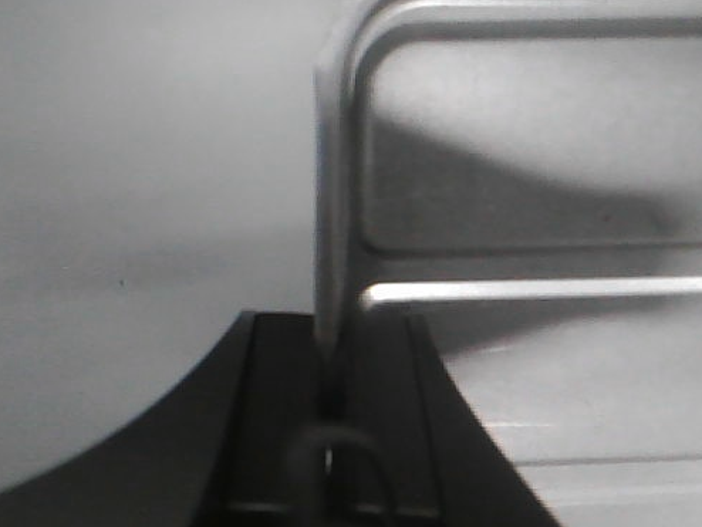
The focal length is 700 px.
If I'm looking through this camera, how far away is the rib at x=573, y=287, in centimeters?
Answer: 15.6 cm.
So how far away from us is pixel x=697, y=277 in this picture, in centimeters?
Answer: 15.9 cm.
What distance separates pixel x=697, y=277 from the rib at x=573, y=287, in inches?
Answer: 1.1 in.
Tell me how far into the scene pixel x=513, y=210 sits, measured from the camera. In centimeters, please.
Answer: 14.9 cm.
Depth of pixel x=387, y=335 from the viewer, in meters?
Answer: 0.110 m.
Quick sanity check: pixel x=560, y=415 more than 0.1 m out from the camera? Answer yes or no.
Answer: Yes.
